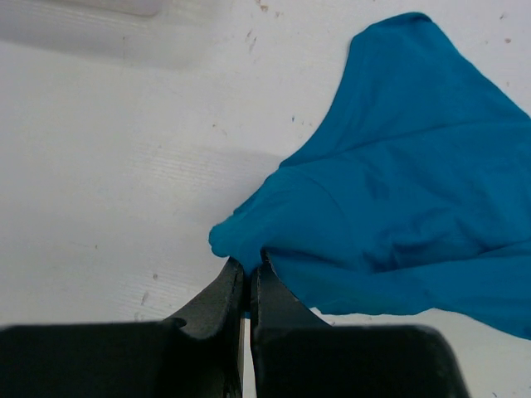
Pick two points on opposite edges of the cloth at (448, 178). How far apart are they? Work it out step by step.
True size ≈ 27.5 cm
Opposite edges: (349, 313), (508, 98)
Size in pixels = √((508 − 349)² + (313 − 98)²) = 267 px
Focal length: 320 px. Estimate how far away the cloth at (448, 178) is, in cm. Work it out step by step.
Distance from the camera = focal length × true size ÷ size in pixels = 320 × 27.5 ÷ 267 = 33.0 cm
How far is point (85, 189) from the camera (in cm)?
30.4
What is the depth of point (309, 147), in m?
0.319
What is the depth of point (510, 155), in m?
0.330
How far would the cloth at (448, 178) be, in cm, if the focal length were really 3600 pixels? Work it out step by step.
Distance from the camera = focal length × true size ÷ size in pixels = 3600 × 27.5 ÷ 267 = 370.8 cm
